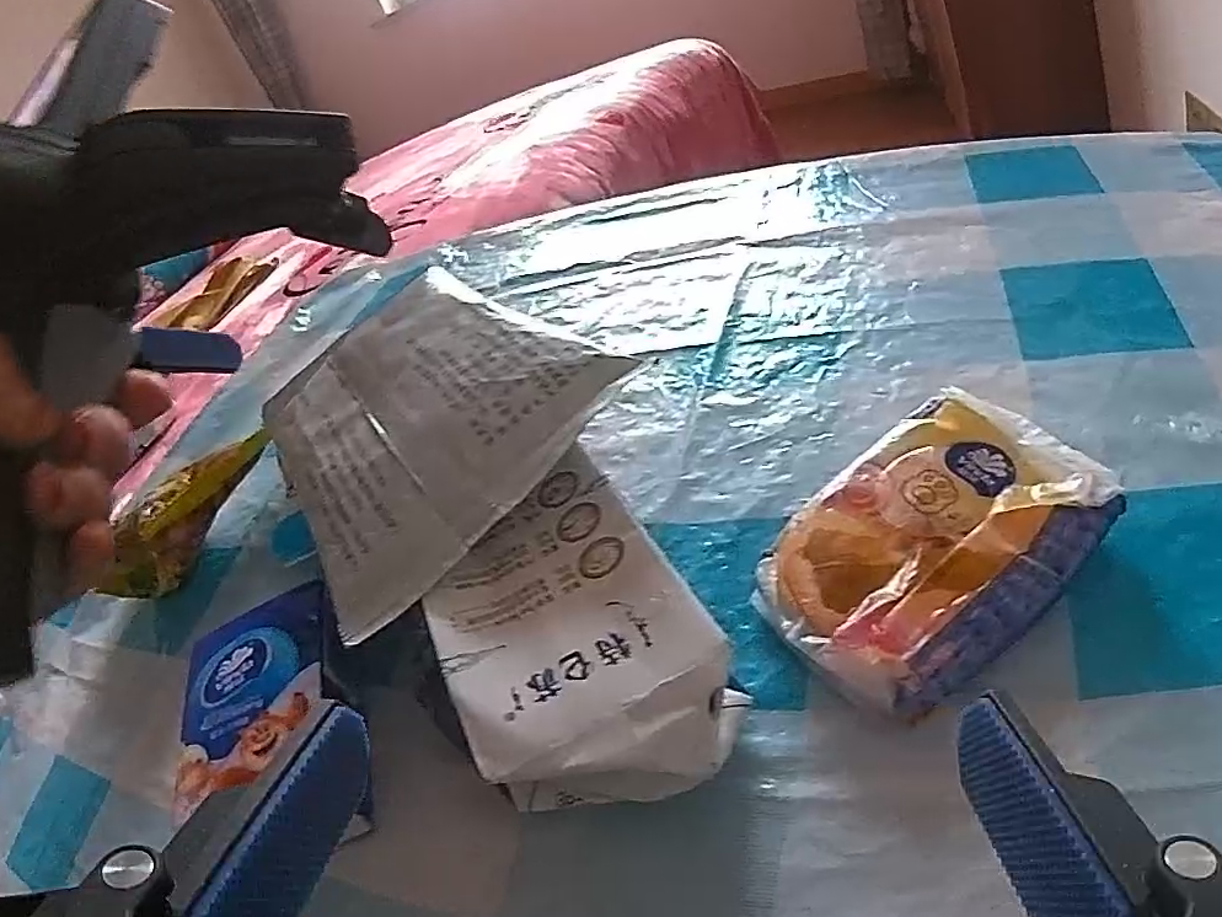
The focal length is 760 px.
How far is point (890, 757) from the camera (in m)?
0.137
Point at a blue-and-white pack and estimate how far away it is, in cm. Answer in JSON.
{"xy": [240, 691], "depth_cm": 17.0}
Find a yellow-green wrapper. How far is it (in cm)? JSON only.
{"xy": [172, 520], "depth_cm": 24.4}
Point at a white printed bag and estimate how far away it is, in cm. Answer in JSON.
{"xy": [590, 666], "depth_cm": 14.4}
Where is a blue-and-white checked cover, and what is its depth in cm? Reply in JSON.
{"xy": [1217, 422], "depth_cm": 16.3}
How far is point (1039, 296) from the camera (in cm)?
22.4
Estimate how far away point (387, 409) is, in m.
0.198
